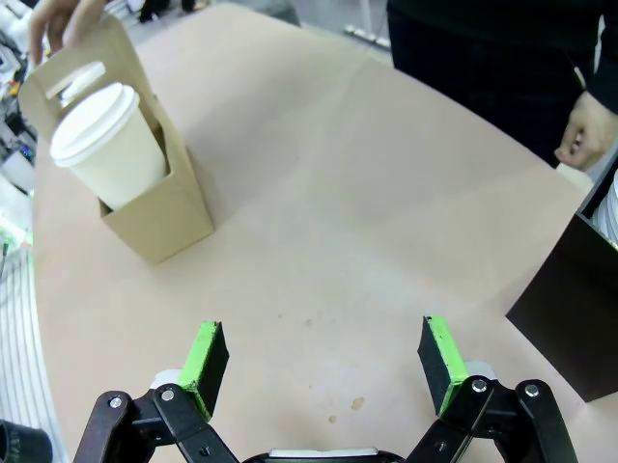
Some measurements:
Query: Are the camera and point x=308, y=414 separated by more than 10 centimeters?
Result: Yes.
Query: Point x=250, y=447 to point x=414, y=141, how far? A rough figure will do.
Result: 35 centimeters.
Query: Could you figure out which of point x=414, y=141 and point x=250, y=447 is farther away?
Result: Point x=414, y=141.
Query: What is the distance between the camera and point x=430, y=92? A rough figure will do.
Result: 42 centimeters.
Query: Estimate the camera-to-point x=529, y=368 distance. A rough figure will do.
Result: 23 centimeters.
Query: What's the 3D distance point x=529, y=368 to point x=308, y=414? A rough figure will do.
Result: 18 centimeters.
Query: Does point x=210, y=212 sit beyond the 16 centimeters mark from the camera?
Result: Yes.
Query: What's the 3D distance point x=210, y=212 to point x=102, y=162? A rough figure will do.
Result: 15 centimeters.
